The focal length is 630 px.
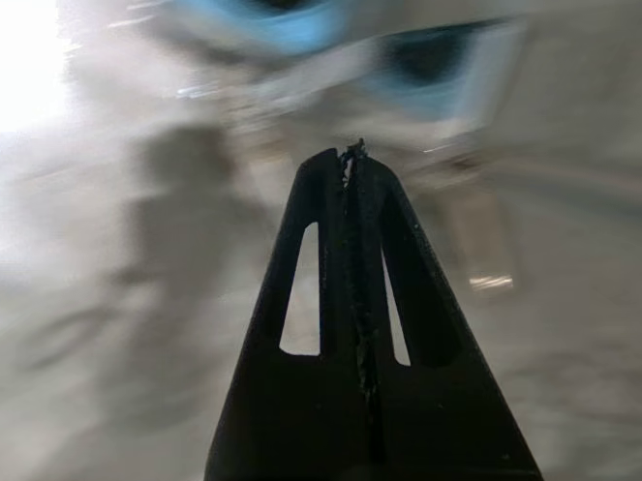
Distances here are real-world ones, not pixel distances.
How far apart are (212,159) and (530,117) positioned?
303mm

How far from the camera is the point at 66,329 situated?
0.51 metres

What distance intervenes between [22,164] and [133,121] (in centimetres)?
9.1

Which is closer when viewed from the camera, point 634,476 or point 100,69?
point 100,69

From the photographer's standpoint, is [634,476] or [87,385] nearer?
[87,385]

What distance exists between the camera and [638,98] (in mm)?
626

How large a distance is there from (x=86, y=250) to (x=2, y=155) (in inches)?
3.89

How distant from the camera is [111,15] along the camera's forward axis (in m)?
0.46

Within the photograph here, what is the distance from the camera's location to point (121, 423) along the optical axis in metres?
0.54

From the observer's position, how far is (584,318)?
645 millimetres

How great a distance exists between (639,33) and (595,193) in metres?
0.16

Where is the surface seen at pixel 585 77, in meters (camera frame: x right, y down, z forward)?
(0.256, -0.160, 0.609)

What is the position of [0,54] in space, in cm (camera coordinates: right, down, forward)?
(-23.9, -13.9, 43.9)

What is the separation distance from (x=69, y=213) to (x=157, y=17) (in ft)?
0.56

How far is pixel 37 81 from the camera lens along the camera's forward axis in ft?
1.49

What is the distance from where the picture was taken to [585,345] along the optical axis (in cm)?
65.0

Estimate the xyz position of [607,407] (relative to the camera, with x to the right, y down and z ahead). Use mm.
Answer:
(299, 173, 677)

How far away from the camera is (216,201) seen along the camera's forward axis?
52.7cm

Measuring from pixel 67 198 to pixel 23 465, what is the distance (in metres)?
0.23

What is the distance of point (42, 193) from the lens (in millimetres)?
477

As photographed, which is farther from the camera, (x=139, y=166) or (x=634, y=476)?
(x=634, y=476)
